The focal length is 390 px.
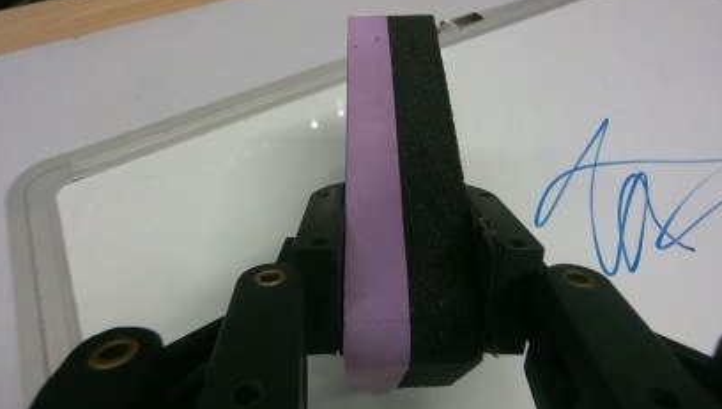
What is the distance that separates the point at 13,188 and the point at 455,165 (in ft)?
0.64

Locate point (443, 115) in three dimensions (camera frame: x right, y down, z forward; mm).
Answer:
(21, -23, 99)

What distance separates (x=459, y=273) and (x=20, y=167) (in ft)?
0.68

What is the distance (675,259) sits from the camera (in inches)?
6.09

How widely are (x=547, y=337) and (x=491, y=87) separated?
0.554ft

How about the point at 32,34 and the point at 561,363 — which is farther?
the point at 32,34

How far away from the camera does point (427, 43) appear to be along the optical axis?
112mm

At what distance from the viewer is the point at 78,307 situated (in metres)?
0.14

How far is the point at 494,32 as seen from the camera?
0.23 m

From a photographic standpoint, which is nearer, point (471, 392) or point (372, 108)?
point (372, 108)

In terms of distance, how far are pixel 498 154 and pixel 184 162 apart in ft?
0.48

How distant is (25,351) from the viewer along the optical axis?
13.5 centimetres

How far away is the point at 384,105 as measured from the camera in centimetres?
10.0

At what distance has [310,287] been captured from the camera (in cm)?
7.5

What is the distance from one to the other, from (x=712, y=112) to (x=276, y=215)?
0.762 ft

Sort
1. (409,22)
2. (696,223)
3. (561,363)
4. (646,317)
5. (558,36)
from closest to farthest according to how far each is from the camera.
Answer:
(561,363) → (409,22) → (646,317) → (696,223) → (558,36)

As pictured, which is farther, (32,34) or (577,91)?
(32,34)

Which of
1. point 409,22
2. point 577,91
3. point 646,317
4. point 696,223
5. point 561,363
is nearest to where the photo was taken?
point 561,363

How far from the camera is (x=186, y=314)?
0.14m

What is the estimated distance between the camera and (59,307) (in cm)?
13.9

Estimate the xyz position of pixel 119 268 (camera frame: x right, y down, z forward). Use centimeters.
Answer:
(-9.3, 2.5, 14.8)

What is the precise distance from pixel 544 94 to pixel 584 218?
0.08 meters

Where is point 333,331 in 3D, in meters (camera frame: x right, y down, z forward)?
(-0.006, 0.026, 0.078)
